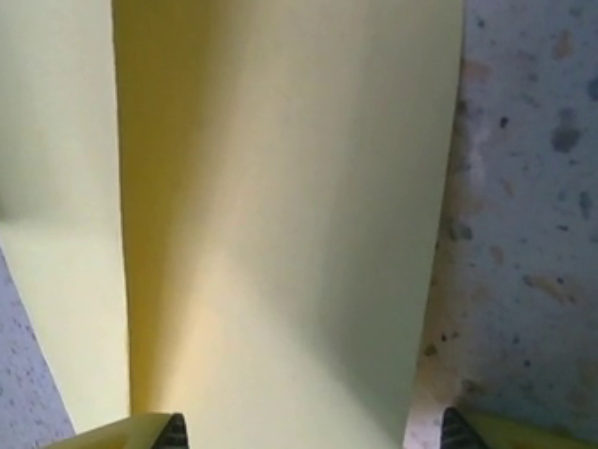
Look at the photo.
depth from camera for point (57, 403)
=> The camera is 9 in from point (57, 403).
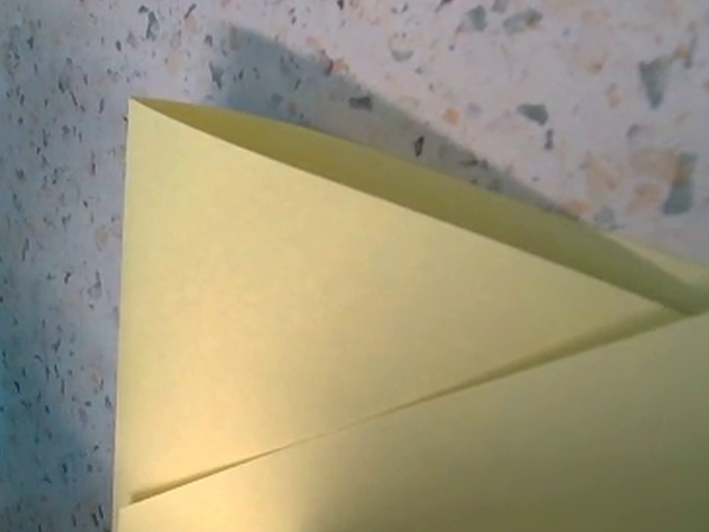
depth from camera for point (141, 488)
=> The camera is 4 in from point (141, 488).
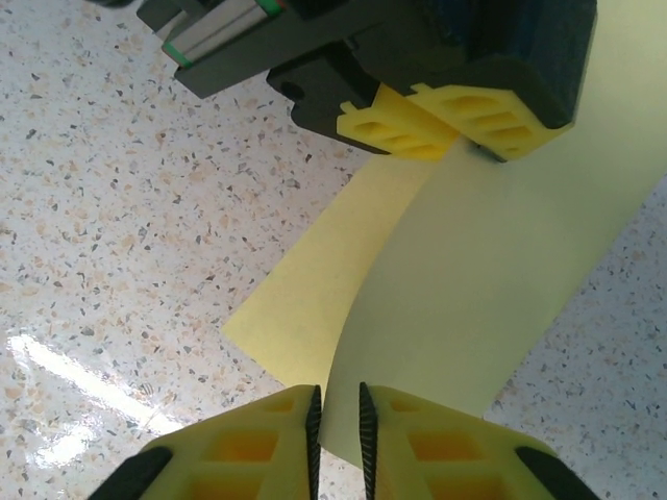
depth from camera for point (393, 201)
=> The camera is 6 in from point (393, 201).
